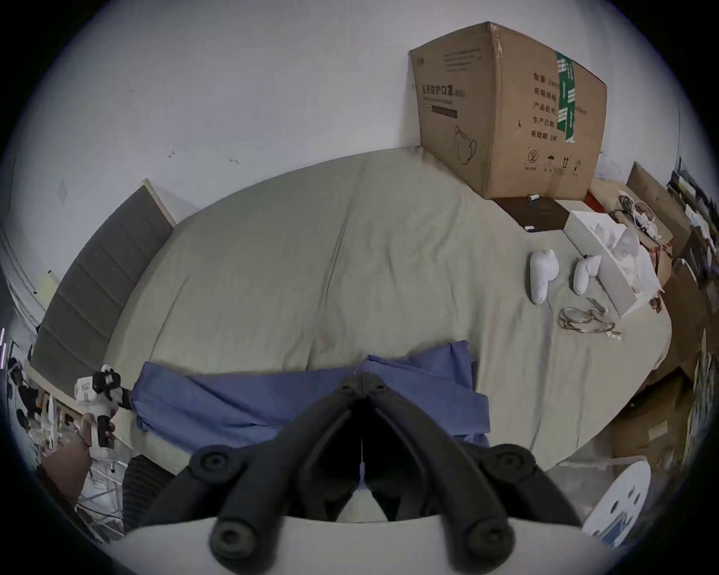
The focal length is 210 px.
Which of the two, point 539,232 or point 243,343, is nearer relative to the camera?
point 243,343

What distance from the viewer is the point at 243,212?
2.326ft

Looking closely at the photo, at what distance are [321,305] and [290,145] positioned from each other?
887 millimetres

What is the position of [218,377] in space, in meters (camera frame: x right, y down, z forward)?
(-0.244, 0.156, 0.296)

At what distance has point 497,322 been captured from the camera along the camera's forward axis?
11.20 inches

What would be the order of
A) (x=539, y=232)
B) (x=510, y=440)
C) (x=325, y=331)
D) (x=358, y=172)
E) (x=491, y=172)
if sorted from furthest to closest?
(x=358, y=172), (x=491, y=172), (x=539, y=232), (x=325, y=331), (x=510, y=440)

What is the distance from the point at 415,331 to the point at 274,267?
33.0cm

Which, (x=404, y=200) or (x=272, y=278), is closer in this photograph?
(x=272, y=278)

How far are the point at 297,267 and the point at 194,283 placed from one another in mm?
345

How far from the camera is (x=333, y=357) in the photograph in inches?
11.81

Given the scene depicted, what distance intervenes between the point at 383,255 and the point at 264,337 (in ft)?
0.886

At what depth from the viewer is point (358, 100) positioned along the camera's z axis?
70.4cm

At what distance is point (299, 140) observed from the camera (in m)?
0.821

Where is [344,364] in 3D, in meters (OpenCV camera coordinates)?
(-0.021, 0.109, 0.290)

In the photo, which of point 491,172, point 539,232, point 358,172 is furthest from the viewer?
point 358,172

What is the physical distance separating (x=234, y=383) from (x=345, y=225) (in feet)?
1.354

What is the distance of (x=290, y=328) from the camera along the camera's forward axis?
343 millimetres

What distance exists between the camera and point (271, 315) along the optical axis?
0.368 m

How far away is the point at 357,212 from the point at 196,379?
1.740 feet

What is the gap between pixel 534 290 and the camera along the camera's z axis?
0.292 m

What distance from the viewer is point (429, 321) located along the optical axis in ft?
1.017

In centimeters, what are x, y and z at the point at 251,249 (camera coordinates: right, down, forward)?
(-29.3, -10.3, 52.3)

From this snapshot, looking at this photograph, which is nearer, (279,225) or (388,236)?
(388,236)
